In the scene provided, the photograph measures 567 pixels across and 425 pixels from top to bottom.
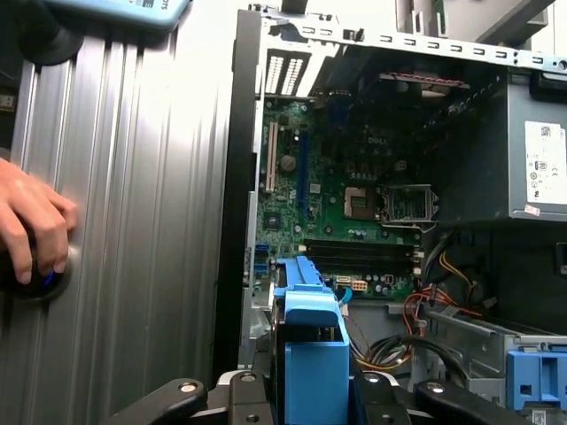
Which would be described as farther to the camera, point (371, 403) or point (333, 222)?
point (333, 222)

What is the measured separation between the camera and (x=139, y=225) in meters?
0.431

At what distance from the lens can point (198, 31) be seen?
46.1 centimetres

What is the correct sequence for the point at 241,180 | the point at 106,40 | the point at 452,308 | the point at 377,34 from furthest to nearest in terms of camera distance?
the point at 106,40
the point at 452,308
the point at 377,34
the point at 241,180

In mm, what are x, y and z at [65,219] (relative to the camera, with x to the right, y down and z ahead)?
(-253, 2, 402)

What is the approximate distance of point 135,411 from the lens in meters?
0.091

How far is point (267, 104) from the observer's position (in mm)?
443

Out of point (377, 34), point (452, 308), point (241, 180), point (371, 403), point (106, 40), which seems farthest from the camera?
point (106, 40)

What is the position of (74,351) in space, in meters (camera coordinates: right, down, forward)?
(-0.246, 0.159, 0.408)

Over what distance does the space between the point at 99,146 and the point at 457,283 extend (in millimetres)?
492

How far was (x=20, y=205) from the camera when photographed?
353 mm

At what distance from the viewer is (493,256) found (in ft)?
1.541

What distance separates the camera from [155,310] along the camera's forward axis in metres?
0.425

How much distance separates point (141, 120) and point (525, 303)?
52.0cm

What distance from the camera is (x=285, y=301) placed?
0.385 feet

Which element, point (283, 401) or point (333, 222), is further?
point (333, 222)

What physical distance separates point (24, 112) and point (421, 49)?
0.454 metres

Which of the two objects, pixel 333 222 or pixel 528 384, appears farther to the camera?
pixel 333 222

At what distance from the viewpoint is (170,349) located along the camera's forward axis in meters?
0.423

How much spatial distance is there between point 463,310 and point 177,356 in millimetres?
346

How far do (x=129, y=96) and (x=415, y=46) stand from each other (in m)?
0.340

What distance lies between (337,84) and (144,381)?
417mm

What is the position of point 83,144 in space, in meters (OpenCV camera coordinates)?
(-0.248, -0.090, 0.430)
